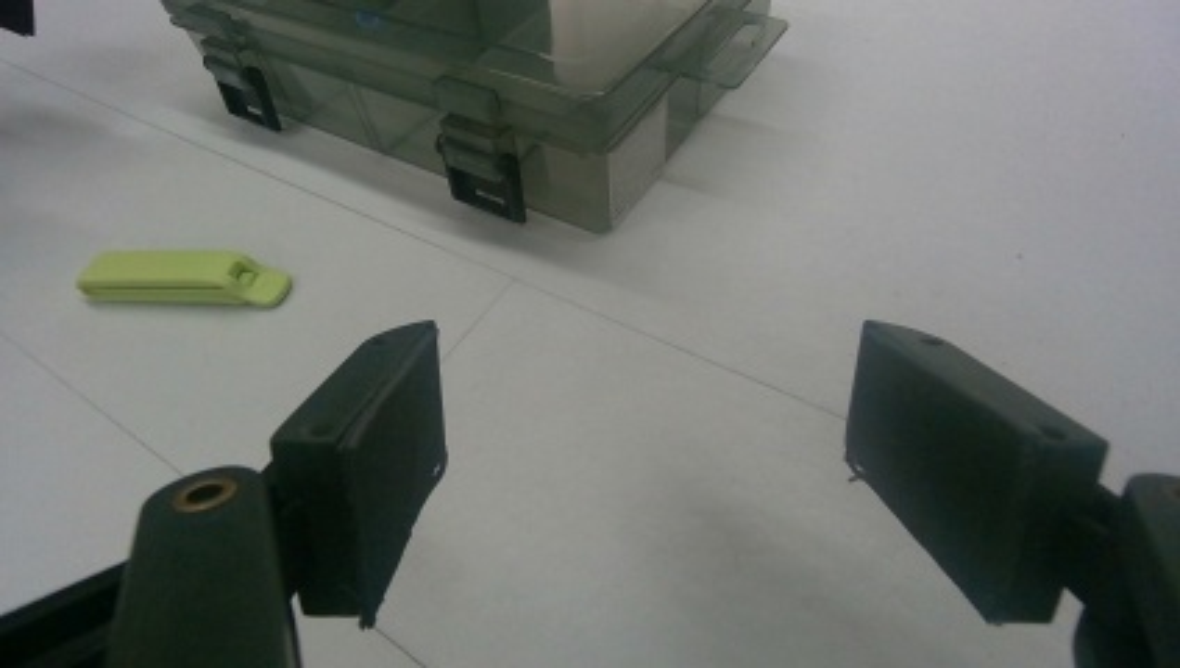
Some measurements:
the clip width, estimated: 0.015 metres
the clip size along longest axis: 0.064 metres
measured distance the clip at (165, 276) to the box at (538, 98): 0.122 metres
